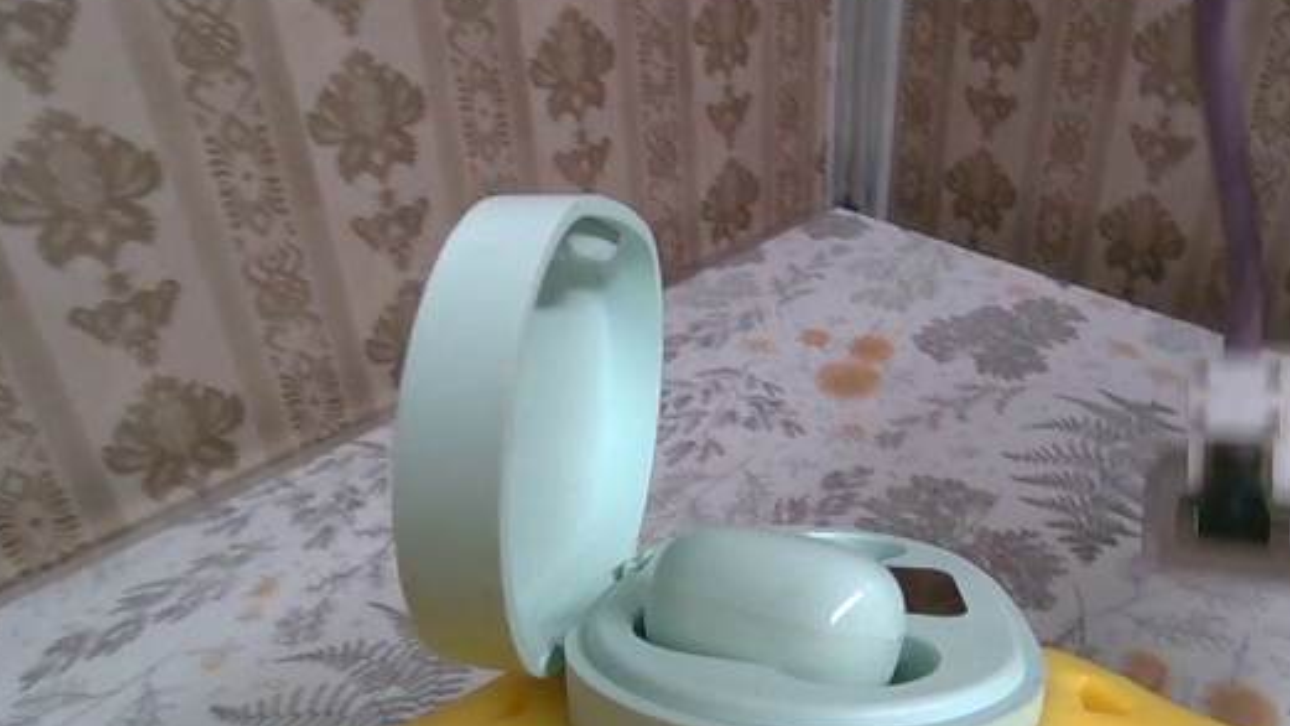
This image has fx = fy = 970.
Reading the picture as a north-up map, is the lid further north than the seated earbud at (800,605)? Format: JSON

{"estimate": "yes"}

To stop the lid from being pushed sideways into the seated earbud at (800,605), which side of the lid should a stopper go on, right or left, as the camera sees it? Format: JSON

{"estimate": "right"}

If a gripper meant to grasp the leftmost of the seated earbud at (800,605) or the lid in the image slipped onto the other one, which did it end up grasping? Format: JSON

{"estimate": "the seated earbud"}

